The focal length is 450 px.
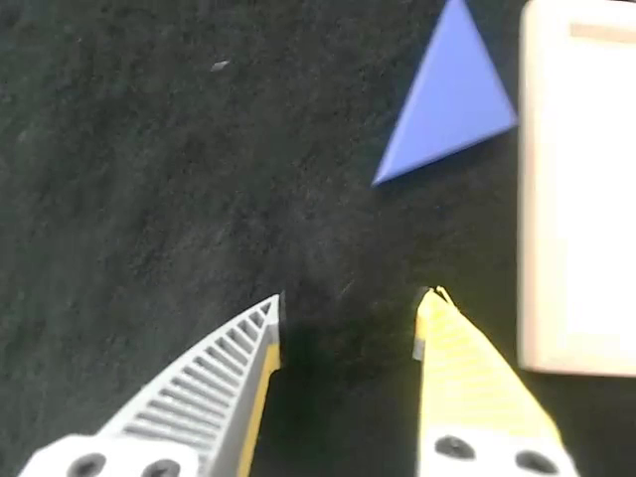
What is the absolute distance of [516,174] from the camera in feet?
0.48

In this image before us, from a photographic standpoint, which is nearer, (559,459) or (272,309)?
(559,459)

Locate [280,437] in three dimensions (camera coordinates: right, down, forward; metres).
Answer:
(-0.008, 0.059, 0.131)

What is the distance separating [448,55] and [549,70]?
0.03 meters

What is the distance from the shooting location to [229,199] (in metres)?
0.14

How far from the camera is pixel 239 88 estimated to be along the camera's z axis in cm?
14.3

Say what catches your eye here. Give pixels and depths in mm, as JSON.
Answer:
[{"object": "blue triangle", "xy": [451, 103], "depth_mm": 138}]

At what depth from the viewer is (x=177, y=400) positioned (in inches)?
3.44

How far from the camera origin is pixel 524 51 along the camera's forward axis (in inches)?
5.91

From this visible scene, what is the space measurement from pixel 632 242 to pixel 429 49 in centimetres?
8.8

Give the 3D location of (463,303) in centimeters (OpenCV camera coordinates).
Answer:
(4.8, 2.2, 14.0)

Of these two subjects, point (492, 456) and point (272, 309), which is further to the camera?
point (272, 309)

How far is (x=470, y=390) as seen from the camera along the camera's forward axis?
89 mm

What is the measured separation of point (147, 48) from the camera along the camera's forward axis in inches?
5.62

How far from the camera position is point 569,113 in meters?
0.14

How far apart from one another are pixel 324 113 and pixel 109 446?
0.11 metres

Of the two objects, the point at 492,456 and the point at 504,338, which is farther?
the point at 504,338

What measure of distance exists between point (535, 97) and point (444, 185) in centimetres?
4.0
